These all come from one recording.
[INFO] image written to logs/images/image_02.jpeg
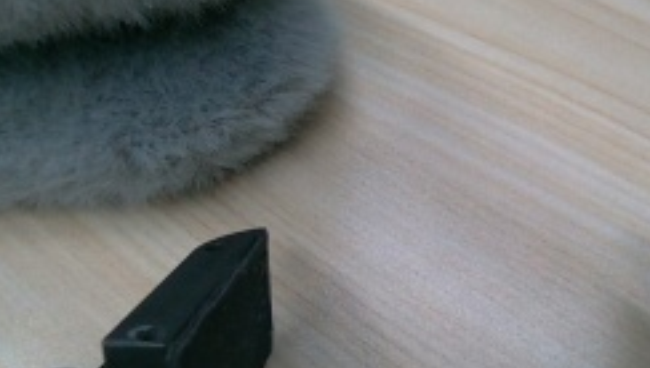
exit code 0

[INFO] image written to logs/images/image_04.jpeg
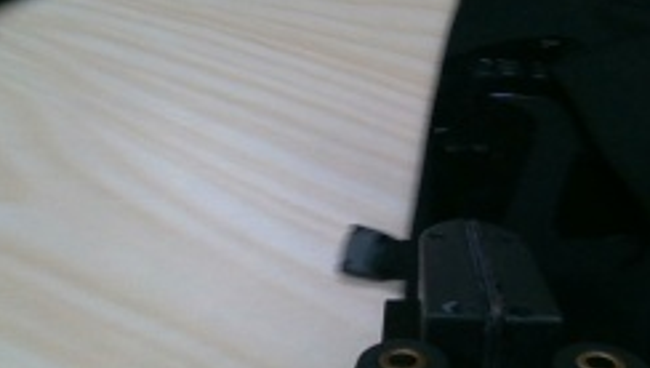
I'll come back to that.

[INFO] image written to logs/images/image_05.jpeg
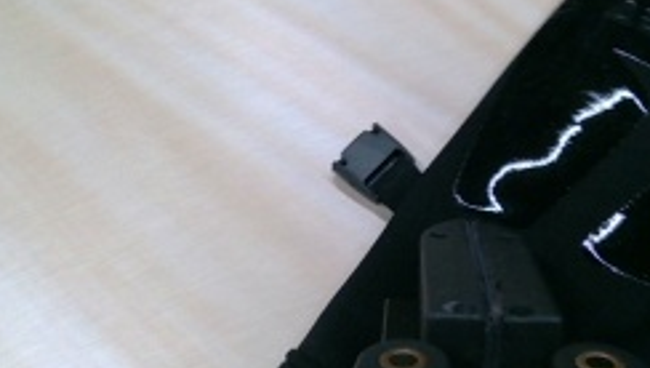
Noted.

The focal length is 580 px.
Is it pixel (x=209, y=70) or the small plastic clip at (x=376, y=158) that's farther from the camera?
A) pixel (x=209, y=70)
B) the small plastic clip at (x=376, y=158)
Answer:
A)
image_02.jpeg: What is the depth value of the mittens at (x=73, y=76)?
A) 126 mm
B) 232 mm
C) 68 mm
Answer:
A)
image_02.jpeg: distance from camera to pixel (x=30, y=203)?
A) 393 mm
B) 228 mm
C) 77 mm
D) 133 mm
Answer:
D)
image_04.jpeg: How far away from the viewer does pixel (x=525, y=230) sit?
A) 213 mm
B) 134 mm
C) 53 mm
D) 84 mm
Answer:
B)
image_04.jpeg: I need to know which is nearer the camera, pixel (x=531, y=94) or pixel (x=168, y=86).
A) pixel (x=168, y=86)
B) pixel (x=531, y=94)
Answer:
B)
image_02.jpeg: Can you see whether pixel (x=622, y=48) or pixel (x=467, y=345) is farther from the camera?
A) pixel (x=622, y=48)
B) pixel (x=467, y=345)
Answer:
A)
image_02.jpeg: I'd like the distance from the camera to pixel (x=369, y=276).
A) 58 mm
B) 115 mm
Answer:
B)
